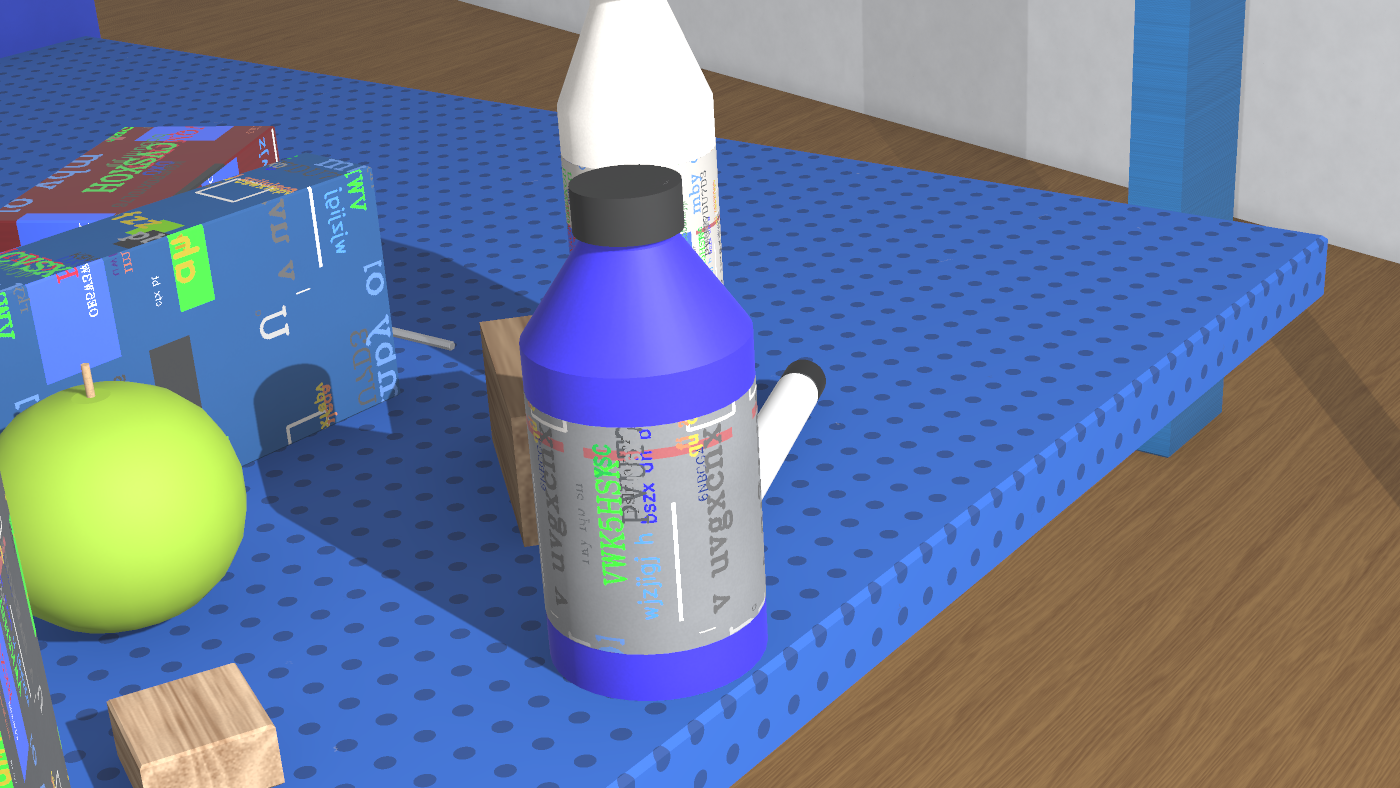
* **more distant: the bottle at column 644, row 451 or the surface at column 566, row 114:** The surface at column 566, row 114
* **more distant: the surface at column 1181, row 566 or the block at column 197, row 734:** The surface at column 1181, row 566
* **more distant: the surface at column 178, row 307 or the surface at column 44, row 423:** The surface at column 178, row 307
